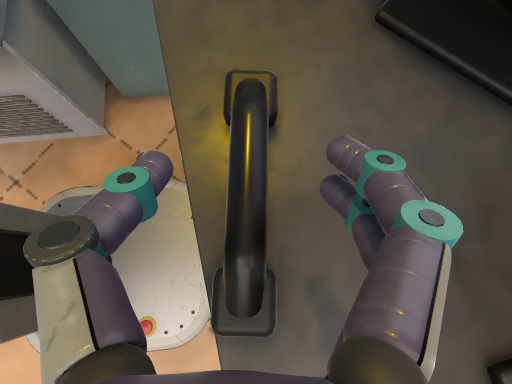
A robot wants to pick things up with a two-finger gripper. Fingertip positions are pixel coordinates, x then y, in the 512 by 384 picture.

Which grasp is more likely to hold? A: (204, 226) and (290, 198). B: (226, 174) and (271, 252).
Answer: A

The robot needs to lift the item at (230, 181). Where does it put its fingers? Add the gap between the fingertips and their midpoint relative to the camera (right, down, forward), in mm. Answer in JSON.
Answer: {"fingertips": [[214, 189], [281, 191]], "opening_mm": 50, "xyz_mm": [-6, -1, 206]}

